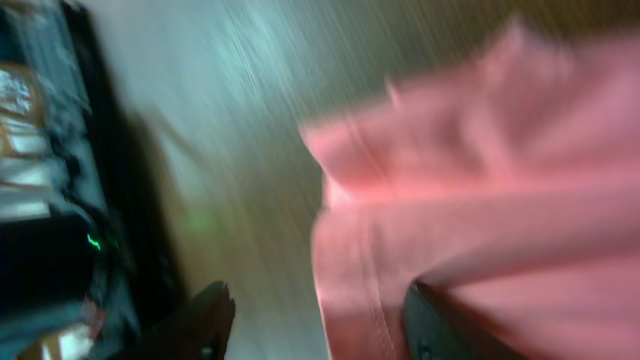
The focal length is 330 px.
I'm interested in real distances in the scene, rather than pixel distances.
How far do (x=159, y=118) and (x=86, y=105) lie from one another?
0.184 feet

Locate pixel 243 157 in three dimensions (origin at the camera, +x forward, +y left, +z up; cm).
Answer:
(18.2, 4.1, 1.2)

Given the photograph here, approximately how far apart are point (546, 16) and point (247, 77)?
0.13 metres

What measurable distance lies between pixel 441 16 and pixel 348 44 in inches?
1.58

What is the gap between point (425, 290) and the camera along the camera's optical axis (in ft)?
0.28

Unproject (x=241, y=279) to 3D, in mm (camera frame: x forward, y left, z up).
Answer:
(191, 45, -59)

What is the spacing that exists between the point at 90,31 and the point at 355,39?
8.75 inches

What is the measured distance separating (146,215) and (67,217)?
4.6 centimetres

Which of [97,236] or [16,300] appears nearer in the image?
[16,300]

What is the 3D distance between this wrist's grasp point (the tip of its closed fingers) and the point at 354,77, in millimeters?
96

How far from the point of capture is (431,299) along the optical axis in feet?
0.26

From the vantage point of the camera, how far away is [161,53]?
0.690 ft

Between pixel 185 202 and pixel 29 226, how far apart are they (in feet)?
0.27

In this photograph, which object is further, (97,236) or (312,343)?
(97,236)

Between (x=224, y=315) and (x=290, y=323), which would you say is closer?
(x=224, y=315)

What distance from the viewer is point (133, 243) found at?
0.22m

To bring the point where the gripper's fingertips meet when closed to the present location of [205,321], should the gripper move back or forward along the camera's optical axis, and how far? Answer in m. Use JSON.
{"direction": "back", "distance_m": 0.020}

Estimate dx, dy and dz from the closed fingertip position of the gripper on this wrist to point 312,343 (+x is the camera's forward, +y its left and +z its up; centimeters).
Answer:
(7.4, 0.2, -5.1)

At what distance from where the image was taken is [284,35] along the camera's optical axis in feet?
0.53

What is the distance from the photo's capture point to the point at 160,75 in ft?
0.70

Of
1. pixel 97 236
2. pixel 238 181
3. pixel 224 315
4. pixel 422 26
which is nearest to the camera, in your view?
pixel 224 315

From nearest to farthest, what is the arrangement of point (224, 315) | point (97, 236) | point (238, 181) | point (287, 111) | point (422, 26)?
1. point (224, 315)
2. point (422, 26)
3. point (287, 111)
4. point (238, 181)
5. point (97, 236)

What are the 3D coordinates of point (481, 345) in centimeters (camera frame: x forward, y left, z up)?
(5.8, -3.0, -3.0)

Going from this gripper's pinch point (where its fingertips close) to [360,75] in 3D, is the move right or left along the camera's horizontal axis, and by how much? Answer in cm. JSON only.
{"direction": "right", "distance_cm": 1.9}

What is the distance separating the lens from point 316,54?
15.4 cm

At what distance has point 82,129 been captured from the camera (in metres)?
0.22

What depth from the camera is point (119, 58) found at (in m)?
0.23
